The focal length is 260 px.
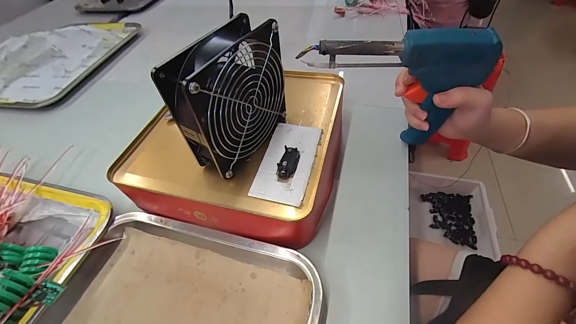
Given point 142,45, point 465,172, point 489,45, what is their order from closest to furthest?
point 489,45 → point 142,45 → point 465,172

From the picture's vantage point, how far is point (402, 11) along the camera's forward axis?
605 mm

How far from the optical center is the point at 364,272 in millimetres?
260

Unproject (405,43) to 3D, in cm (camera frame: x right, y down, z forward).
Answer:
(11.0, -11.1, 24.3)

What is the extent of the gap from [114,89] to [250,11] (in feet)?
1.42

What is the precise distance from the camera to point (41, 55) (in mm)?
601

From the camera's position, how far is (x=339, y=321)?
23.8 centimetres

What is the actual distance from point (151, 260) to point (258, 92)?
217 millimetres

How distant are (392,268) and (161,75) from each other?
27.2 cm

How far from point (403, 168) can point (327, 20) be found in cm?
45.1

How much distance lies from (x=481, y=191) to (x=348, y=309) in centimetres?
105.5

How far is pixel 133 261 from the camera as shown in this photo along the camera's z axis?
28.7 cm

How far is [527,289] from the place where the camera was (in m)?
0.22

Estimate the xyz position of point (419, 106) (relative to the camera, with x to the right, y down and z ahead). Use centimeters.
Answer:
(15.1, -6.4, 30.0)

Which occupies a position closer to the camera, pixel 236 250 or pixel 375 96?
pixel 236 250

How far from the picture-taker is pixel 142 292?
0.26 meters

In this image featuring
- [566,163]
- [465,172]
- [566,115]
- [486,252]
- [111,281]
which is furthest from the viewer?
[465,172]

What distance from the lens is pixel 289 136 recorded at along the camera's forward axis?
0.31 meters

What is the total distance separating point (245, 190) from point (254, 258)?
0.07 meters

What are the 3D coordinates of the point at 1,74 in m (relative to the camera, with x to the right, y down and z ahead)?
(-0.609, -0.186, 0.553)

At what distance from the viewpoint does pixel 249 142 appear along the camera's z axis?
27.7 cm

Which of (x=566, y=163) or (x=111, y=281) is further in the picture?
(x=566, y=163)
